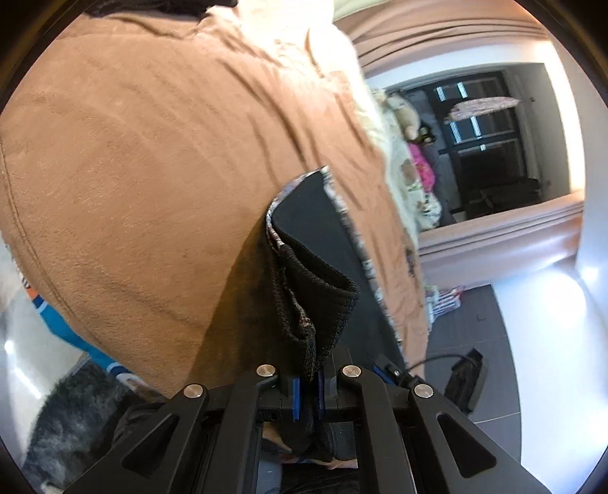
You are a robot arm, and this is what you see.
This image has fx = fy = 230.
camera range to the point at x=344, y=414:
66 millimeters
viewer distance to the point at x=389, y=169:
1179 millimeters
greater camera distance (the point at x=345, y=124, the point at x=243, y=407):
The point at x=345, y=124
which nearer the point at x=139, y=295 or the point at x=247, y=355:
The point at x=139, y=295
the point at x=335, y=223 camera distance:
316 millimeters
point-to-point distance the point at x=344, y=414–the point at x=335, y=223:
273 millimeters
